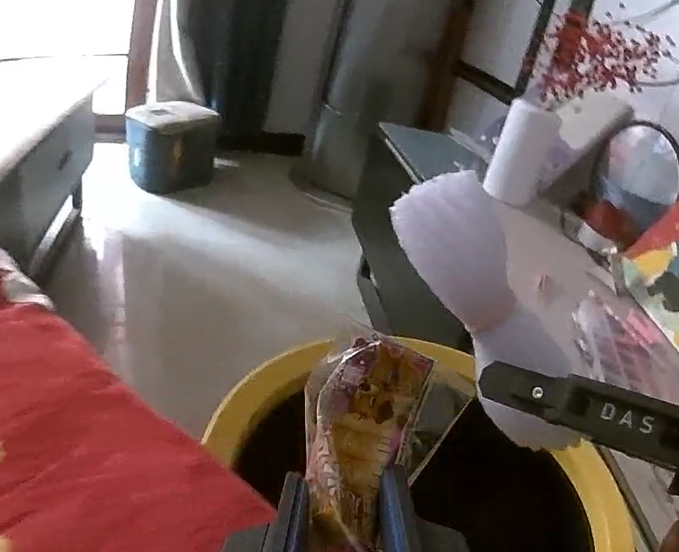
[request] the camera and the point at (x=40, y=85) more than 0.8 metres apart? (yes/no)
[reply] Yes
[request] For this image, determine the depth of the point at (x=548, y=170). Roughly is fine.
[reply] Approx. 1.00 metres
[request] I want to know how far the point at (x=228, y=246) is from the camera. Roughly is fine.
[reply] Approx. 1.44 metres
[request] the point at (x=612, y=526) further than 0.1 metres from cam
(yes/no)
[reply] Yes
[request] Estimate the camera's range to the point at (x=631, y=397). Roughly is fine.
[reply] Approx. 0.15 metres
